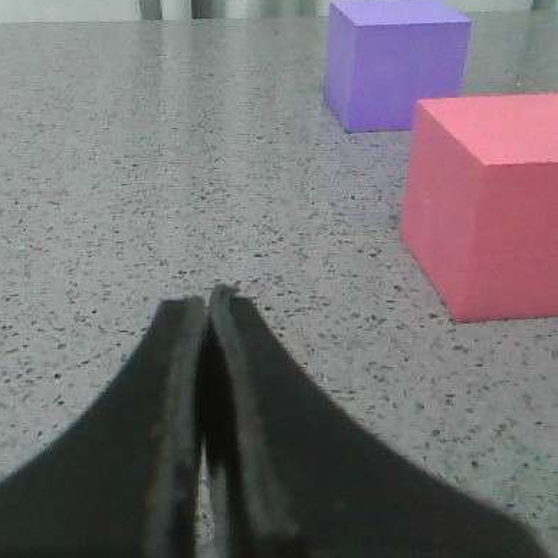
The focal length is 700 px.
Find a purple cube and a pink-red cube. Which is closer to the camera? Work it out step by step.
Purple cube: at (396, 51), depth ≈ 36.8 cm
Pink-red cube: at (534, 194), depth ≈ 22.0 cm
Depths: 22.0 < 36.8
Answer: pink-red cube
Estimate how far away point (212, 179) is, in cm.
34.1
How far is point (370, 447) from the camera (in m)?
0.071
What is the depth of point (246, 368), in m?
0.089
